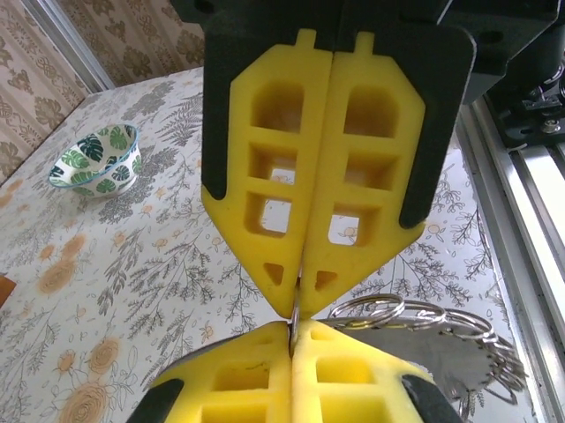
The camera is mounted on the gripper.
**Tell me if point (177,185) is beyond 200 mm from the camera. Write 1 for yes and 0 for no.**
1

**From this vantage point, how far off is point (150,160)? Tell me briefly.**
The range from the camera to point (150,160) is 49.0 cm.

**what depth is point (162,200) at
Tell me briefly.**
The z-distance from the camera to point (162,200) is 41.9 cm.

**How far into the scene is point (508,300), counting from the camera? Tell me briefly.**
Looking through the camera, point (508,300) is about 23.0 cm away.

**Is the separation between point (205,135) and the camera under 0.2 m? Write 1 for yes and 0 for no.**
1

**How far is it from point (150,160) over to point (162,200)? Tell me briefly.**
The Euclidean distance from point (150,160) to point (162,200) measures 10.3 cm.

